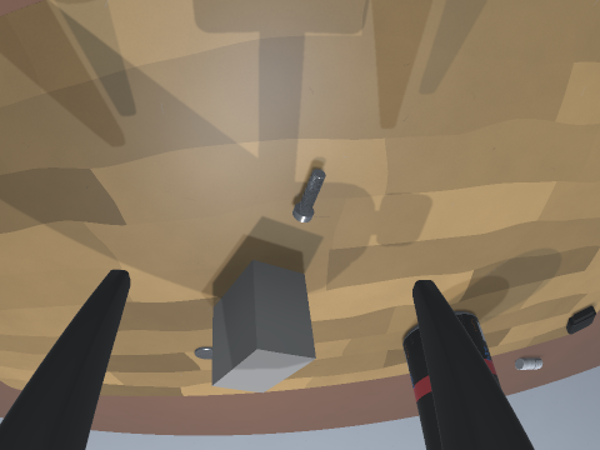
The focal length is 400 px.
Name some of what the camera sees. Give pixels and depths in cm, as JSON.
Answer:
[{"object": "block", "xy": [261, 329], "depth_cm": 18.2}, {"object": "plug", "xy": [580, 320], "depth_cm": 33.9}, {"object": "bolt", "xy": [309, 196], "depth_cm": 16.9}, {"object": "coin", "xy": [204, 353], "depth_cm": 28.4}]

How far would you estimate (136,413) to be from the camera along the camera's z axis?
1.343 ft

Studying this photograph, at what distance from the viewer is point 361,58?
0.13 metres

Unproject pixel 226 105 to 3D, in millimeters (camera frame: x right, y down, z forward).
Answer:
(-27, -44, 139)

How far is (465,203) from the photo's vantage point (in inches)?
7.67

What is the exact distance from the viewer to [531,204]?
0.665 feet

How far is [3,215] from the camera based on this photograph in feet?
0.53

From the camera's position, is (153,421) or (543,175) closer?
(543,175)

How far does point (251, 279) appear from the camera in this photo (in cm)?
20.2

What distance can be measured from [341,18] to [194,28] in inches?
1.93

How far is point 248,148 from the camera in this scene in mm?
155

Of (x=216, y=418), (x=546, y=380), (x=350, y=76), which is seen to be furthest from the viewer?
(x=546, y=380)

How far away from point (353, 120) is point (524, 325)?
0.30 meters

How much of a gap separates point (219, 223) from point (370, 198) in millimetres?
72

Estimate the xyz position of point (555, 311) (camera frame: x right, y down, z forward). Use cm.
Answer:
(25.3, 8.4, 32.8)

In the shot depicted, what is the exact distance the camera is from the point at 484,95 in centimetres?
14.7

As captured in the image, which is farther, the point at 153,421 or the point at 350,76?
the point at 153,421

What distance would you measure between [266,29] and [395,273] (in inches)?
6.41
